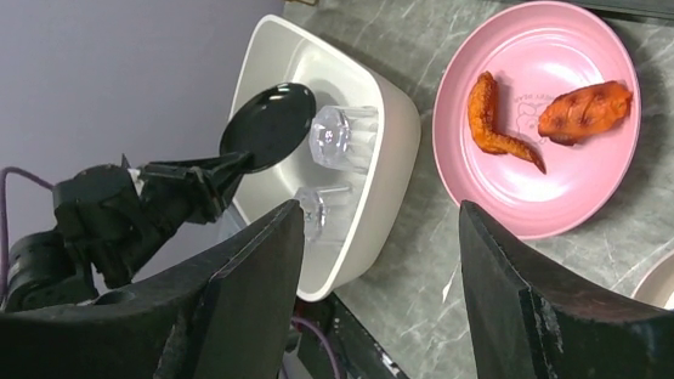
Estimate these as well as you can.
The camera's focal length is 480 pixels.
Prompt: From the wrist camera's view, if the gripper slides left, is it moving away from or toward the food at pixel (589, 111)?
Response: away from

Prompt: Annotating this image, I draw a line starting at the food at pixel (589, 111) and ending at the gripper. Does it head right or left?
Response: left

